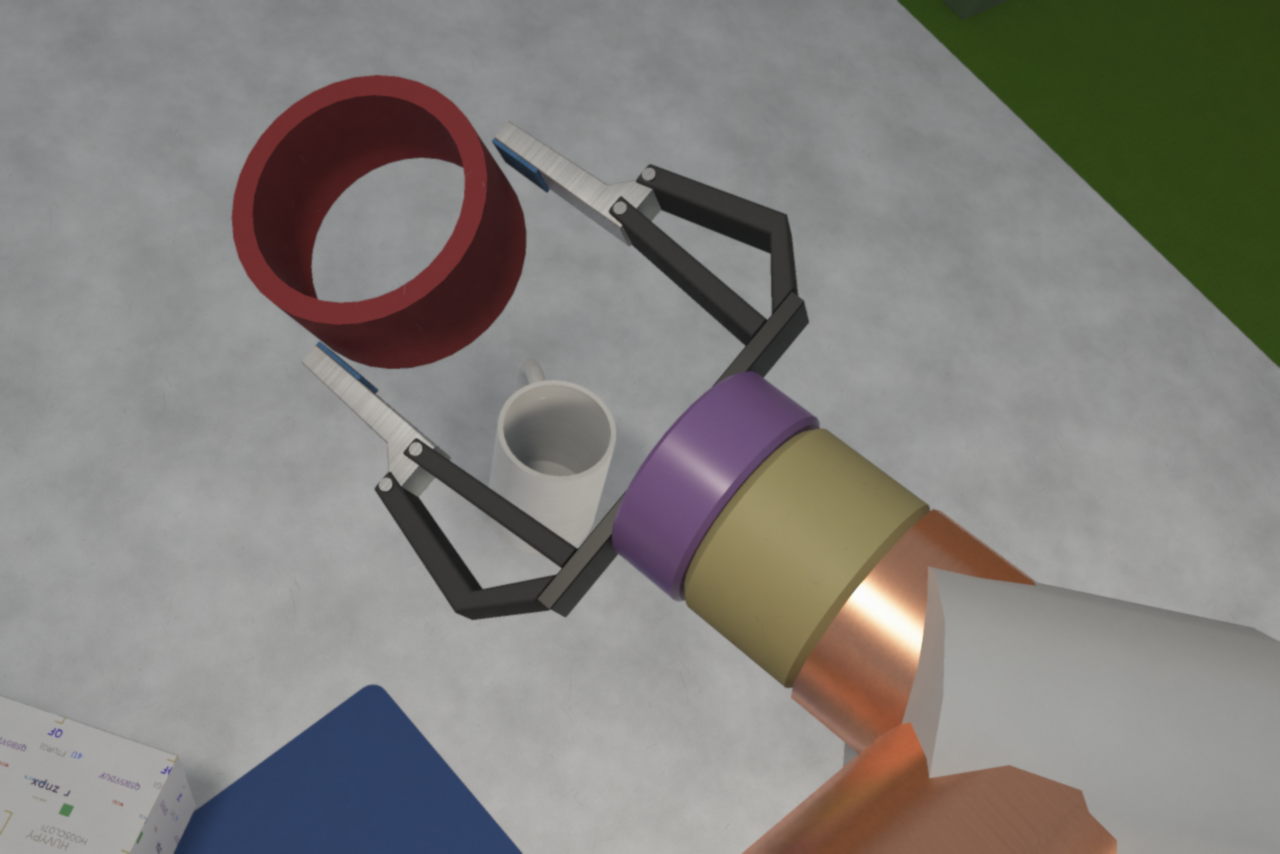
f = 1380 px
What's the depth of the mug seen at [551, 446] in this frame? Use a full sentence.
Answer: The mug seen at [551, 446] sits 0.831 m from the camera.
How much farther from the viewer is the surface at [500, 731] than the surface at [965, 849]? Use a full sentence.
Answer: The additional distance from the camera to the surface at [500, 731], beyond the surface at [965, 849], is 0.423 m.
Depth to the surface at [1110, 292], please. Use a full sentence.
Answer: The distance from the camera to the surface at [1110, 292] is 1.005 m.
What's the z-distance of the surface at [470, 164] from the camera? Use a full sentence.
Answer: In camera coordinates, the surface at [470, 164] has a depth of 0.459 m.
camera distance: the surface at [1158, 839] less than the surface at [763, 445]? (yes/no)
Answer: yes
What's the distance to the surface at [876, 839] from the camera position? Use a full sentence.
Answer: The distance between the lens and the surface at [876, 839] is 0.331 m.
